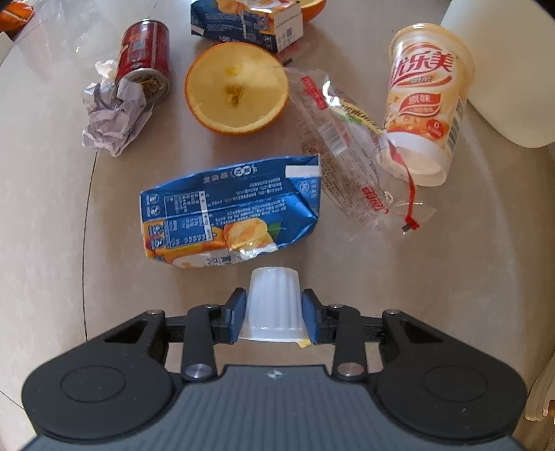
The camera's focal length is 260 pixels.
[request] The point at column 79, row 293 and the small white ribbed jelly cup at column 274, row 305: which is further from the camera? Tell me briefly.
[reply] The point at column 79, row 293 is farther.
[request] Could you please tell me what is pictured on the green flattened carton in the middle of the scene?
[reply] The flattened carton is actually blue, and it has orange fruit pictured on it.
[request] What depth does the camera see the point at column 266, row 320 at in cm? Roughly is fine. Tell me briefly.
[reply] Its depth is about 12 cm.
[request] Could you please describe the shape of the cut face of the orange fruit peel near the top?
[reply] The cut face is round.
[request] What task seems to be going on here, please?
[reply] Picking up litter and food waste
